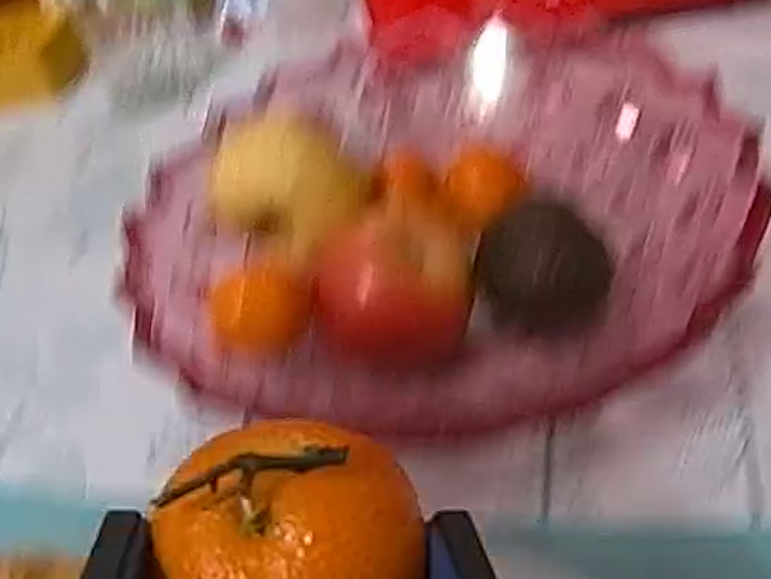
How wide is the apple located at <396, 276>, so I know how far to open the claw (m)? Round it.
0.06 m

